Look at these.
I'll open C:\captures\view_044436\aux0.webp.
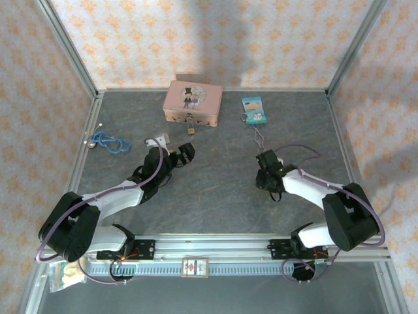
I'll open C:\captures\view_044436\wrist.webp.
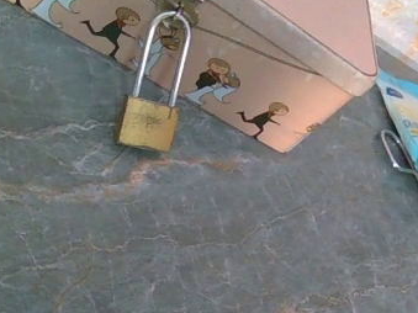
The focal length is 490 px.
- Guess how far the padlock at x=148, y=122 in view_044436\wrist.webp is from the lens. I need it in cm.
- Around 26.4 centimetres.
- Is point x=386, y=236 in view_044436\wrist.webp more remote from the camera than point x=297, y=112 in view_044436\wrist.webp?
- Yes.
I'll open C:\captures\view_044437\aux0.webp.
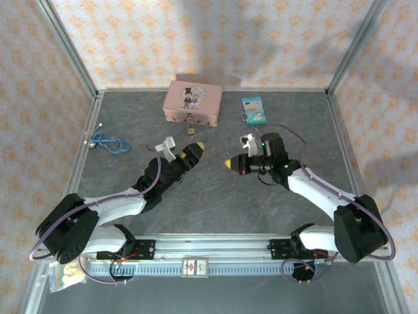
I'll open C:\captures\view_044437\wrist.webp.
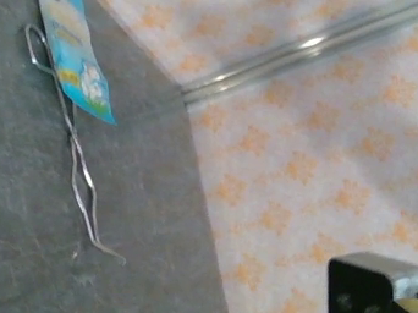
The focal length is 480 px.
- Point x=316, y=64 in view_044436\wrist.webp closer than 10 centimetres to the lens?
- No.
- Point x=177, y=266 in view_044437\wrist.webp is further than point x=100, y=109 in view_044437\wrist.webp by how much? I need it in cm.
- Around 11.7 centimetres.
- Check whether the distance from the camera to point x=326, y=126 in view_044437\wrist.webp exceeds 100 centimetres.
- No.
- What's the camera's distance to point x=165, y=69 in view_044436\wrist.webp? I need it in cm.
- Around 30.0 centimetres.
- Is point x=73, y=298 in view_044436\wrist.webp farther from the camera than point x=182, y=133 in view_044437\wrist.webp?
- No.
